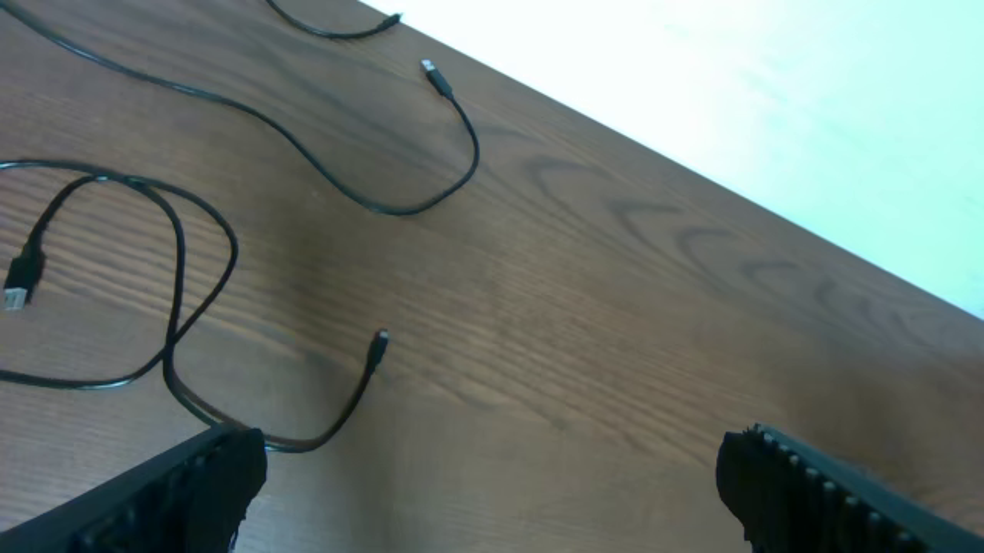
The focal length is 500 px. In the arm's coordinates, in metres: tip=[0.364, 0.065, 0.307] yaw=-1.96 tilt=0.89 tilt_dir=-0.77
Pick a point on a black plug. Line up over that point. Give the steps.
Black plug: at (25, 271)
Going straight down, the gripper lands at: (312, 455)
Error right in the image ≈ -0.195 m
Error up in the image ≈ 0.112 m
Image right, in the arm's axes = (cos(yaw), sin(yaw)) = (cos(-1.96), sin(-1.96)) = (-0.379, -0.925)
Image up, in the arm's axes = (-sin(yaw), cos(yaw)) = (0.925, -0.379)
Move = error right * image right + error up * image up = -0.195 * (-0.379, -0.925) + 0.112 * (0.925, -0.379) = (0.178, 0.138) m
Goal = tip + move = (0.364, 0.065) + (0.178, 0.138) = (0.542, 0.203) m
Length of the move = sqrt(0.178^2 + 0.138^2) = 0.225 m
Already lined up (within 0.02 m)? 0.225 >= 0.02, so no
